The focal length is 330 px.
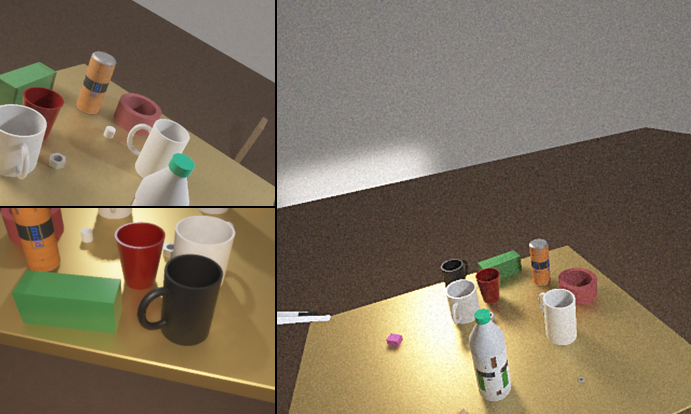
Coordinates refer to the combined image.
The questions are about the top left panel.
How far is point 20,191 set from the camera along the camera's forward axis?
51.7cm

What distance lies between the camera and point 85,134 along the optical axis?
696 millimetres

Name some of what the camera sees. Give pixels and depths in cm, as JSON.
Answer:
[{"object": "nut", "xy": [55, 158], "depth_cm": 59.7}, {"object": "cup", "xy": [44, 101], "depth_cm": 64.7}, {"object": "mug", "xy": [11, 146], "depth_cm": 50.3}, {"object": "cap", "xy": [109, 132], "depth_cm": 70.5}]

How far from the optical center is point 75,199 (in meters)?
0.538

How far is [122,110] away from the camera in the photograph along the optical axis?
757 millimetres

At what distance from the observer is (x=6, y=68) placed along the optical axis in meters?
2.379

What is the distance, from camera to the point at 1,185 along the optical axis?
513 mm

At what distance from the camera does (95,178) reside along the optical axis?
1.959 ft

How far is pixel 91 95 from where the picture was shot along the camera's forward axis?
0.737 m

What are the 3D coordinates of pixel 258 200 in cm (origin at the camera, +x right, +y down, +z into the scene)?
(27.2, 21.9, 71.6)
